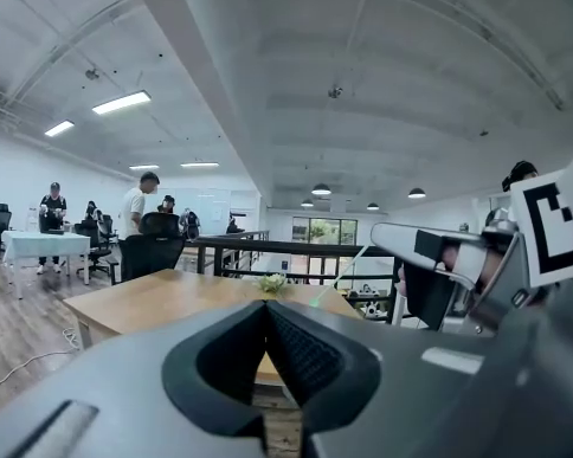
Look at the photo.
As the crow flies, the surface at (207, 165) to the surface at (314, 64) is 13.7 ft.
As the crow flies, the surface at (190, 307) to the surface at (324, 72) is 12.1 ft.
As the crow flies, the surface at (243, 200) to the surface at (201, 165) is 6.1 ft.
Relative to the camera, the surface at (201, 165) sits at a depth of 16.6 ft.
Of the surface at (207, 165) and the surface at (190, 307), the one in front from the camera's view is the surface at (190, 307).
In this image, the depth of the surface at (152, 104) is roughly 9.4 ft.
